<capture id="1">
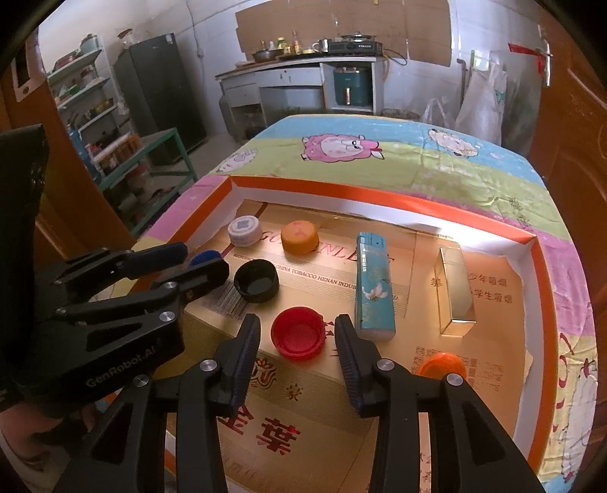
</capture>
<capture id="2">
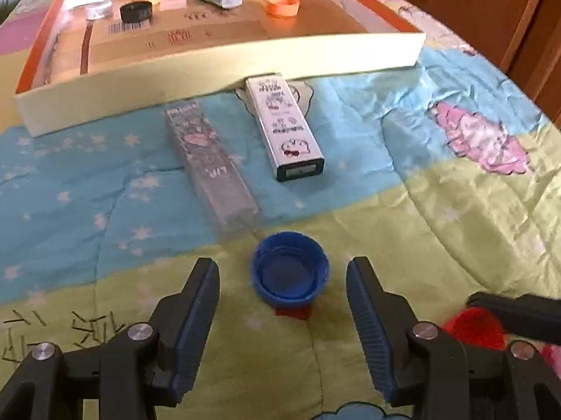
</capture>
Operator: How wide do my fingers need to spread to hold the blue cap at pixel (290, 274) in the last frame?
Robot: Roughly 3.1 centimeters
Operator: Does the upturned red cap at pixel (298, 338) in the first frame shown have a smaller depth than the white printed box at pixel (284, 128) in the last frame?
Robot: Yes
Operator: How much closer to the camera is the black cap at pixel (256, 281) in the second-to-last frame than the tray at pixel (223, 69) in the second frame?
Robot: 3.6 centimeters
